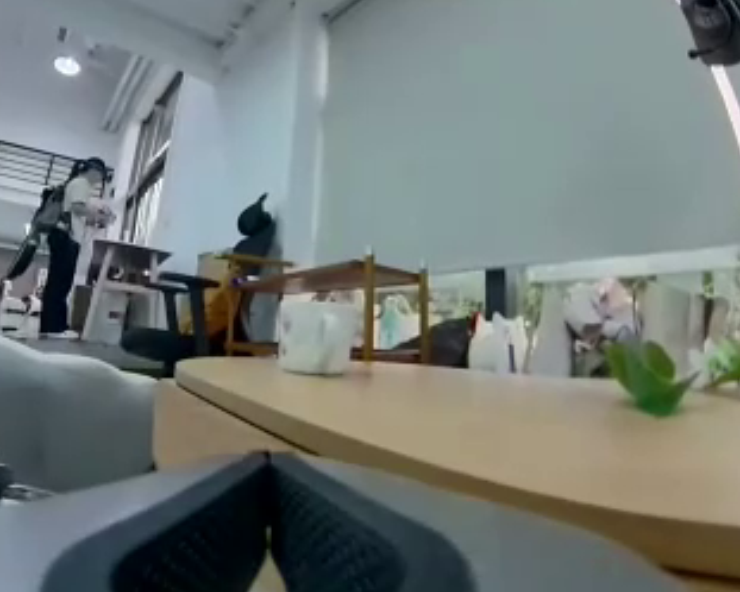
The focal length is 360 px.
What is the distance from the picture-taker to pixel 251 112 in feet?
7.357

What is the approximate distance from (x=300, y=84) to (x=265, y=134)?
0.384 meters

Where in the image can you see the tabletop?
(581,462)

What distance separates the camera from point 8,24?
2.991m

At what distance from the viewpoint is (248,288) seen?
1.267 m

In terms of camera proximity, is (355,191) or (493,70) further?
(355,191)

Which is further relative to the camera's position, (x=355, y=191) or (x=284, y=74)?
(x=284, y=74)

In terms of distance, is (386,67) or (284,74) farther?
(284,74)

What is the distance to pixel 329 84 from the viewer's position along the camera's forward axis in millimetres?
2034

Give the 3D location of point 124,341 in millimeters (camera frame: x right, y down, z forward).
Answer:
(-989, 202, 1242)

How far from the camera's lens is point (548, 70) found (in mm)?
1204

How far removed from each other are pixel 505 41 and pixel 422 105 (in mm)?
458

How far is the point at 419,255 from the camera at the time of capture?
1503 mm

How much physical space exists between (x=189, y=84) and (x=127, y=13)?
56.81 inches

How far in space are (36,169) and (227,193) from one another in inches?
270.37

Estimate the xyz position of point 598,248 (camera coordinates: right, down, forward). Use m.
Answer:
(0.719, -0.138, 1.084)

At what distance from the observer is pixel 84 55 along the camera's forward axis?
14.315ft

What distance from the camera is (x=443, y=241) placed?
1441 millimetres
